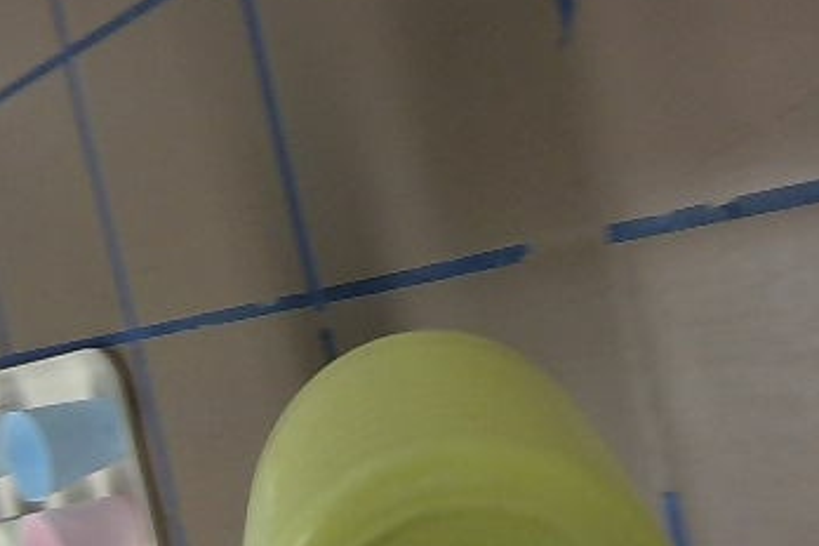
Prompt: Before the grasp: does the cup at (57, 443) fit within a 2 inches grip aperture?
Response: Nope

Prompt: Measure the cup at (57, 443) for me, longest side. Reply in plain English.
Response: Roughly 3.9 inches at its longest.

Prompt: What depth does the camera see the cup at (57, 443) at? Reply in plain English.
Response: It's roughly 34.9 inches from the lens.

